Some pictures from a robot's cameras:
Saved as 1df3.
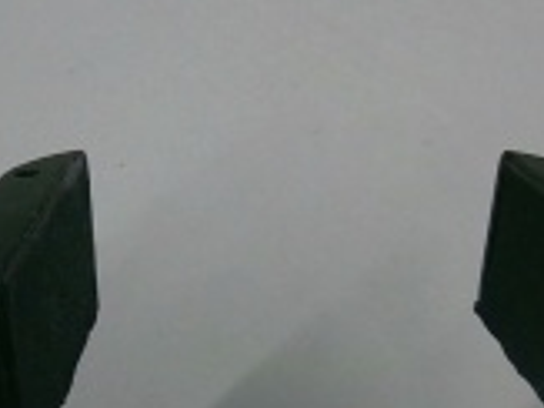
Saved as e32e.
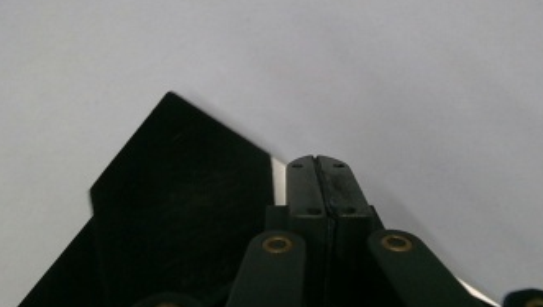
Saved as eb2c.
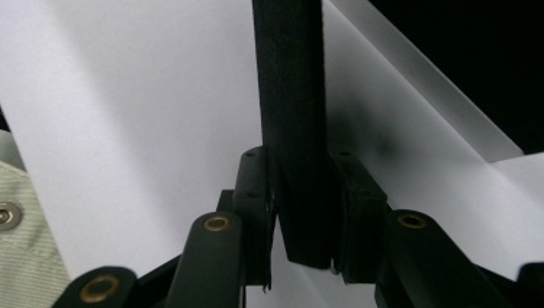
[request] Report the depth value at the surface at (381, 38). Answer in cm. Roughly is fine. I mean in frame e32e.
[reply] 15 cm
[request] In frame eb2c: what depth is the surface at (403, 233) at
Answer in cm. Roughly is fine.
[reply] 6 cm
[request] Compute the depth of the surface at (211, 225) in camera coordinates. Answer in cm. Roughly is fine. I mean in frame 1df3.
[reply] 15 cm
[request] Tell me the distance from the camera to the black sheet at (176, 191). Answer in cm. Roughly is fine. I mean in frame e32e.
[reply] 12 cm
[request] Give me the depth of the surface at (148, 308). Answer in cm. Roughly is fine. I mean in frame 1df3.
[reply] 14 cm
